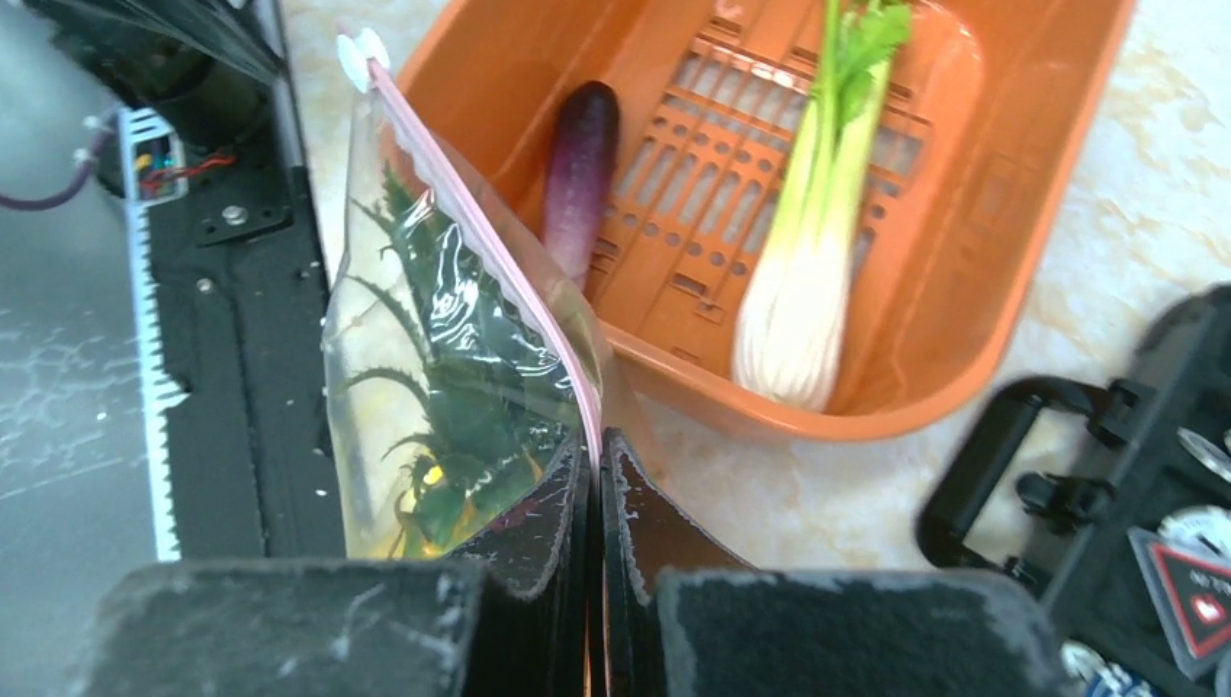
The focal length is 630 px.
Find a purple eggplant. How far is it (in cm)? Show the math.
Position in the image: (587, 116)
Edges: (548, 178), (610, 187)
Apparent span = sqrt((610 - 548)^2 + (187 - 178)^2) = 63 px
Physical span ≈ 3.8 cm
Distance = focal length * physical span / apparent span = 630 * 3.8 / 63 = 38.0 cm
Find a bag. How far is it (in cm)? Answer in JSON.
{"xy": [472, 371], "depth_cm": 15.5}
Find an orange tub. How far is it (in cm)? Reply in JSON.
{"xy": [707, 61], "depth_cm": 44.5}
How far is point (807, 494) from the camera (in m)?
0.382
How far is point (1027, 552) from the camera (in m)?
0.354
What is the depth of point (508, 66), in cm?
33.9
